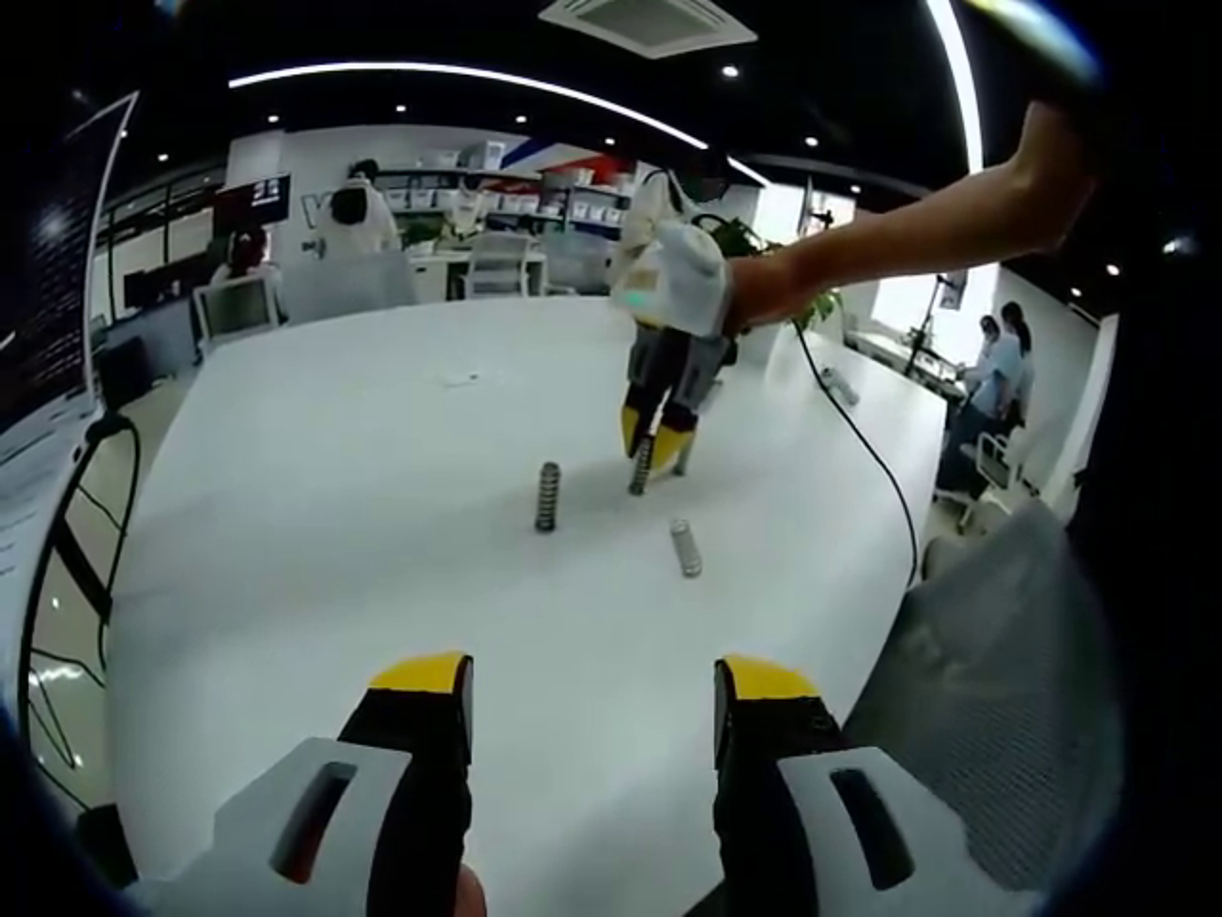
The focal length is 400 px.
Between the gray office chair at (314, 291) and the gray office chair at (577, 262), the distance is 235.8 centimetres.
